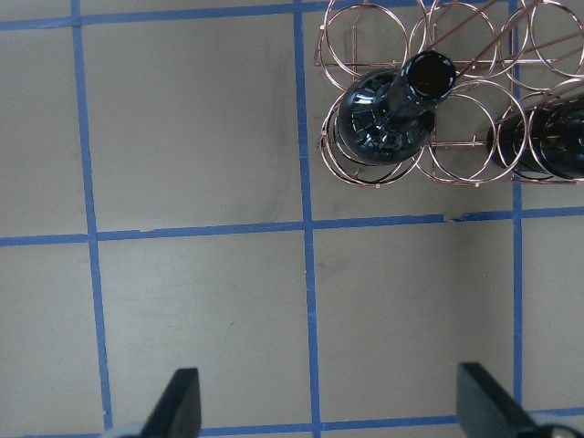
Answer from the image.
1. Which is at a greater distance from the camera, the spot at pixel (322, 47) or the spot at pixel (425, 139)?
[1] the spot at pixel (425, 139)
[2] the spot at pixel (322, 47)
2
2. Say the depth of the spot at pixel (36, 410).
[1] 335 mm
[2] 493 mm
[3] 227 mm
2
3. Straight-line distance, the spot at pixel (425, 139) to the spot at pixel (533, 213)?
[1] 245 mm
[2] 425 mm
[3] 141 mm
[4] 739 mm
1
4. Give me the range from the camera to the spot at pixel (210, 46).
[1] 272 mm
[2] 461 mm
2
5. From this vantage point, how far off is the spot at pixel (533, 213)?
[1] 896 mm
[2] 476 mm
2
